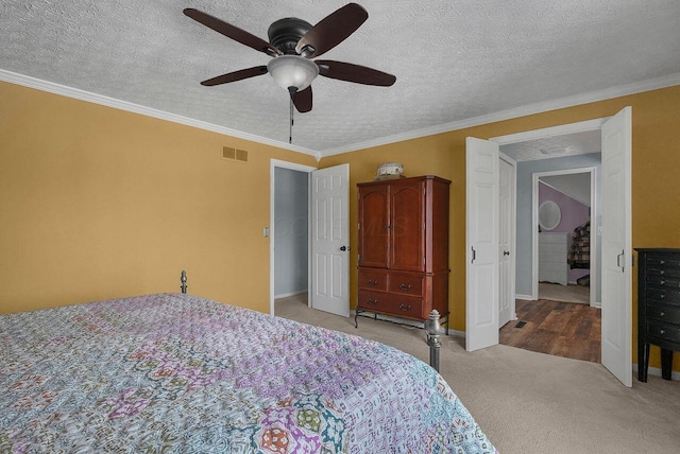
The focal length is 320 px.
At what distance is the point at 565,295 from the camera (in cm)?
584

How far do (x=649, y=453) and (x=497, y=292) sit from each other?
1854mm

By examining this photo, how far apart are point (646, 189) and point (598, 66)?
115 cm

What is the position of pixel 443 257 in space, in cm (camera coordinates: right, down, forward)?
(120, 35, 375)

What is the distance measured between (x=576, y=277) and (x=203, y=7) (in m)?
8.13

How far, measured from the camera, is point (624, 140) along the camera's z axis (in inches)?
98.3

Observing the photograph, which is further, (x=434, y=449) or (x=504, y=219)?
(x=504, y=219)

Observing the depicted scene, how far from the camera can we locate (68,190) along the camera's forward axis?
281 centimetres

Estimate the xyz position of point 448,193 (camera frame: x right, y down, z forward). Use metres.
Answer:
(1.30, -0.40, 3.86)

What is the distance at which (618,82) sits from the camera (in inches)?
107

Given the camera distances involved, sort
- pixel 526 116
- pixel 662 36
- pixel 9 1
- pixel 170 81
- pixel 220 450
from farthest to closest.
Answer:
1. pixel 526 116
2. pixel 170 81
3. pixel 662 36
4. pixel 9 1
5. pixel 220 450

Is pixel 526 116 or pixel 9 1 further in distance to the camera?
pixel 526 116

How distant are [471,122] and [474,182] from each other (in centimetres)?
78

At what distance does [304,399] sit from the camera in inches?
38.3

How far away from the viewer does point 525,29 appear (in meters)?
1.98

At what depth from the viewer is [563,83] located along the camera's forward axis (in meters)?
2.73

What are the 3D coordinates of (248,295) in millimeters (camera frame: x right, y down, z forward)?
(-1171, 873, 4129)

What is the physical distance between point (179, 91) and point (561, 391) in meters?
3.98

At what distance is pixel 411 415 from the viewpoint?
115 centimetres

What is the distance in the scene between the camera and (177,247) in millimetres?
3523

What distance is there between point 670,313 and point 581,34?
2119 mm

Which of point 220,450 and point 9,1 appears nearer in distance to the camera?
point 220,450

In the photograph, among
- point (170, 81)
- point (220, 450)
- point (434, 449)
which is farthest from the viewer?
point (170, 81)
